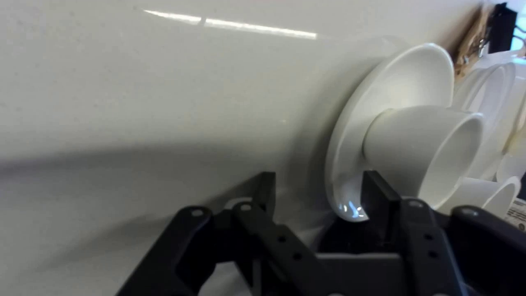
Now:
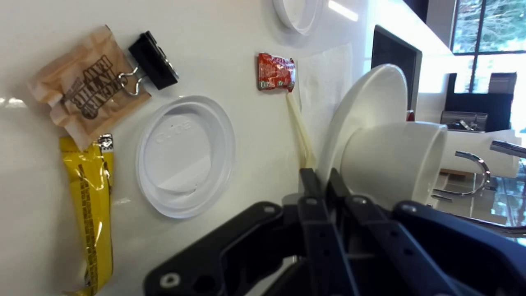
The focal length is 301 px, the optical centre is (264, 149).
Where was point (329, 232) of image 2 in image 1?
on the gripper
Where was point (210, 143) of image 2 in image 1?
[482, 102]
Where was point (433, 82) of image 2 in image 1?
out of view
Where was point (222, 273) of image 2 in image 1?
on the gripper
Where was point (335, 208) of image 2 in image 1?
on the gripper
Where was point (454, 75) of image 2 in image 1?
out of view
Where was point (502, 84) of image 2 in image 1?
out of view
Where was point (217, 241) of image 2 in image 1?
on the gripper
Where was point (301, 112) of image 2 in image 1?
out of view
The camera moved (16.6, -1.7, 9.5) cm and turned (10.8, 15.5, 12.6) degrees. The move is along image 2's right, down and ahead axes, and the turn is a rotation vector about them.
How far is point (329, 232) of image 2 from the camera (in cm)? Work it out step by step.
Match in image 1: it moves with the camera, so can't triangulate
Depth by eye ≈ 9.9 cm
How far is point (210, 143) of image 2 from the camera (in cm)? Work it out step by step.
Match in image 1: (482, 102)
Lens distortion: small
Without the rotation = (482, 102) rotated by (-10.8, -15.5, -12.6) degrees = (366, 130)
Disparity in x = 366 − 210 = 156 px
Pixels from centre = 366 − 264 = 102 px
Depth = (focal length × move right − pixels from centre × move ahead) ÷ disparity = (301 × 16.6 − 102 × 9.5) ÷ 156 = (4996.6 − 969) ÷ 156 = 4027.6 ÷ 156 = 25.8 cm
